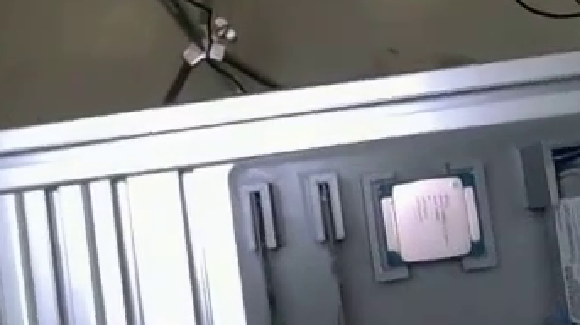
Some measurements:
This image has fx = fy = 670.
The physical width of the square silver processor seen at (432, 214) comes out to 1.9 inches.
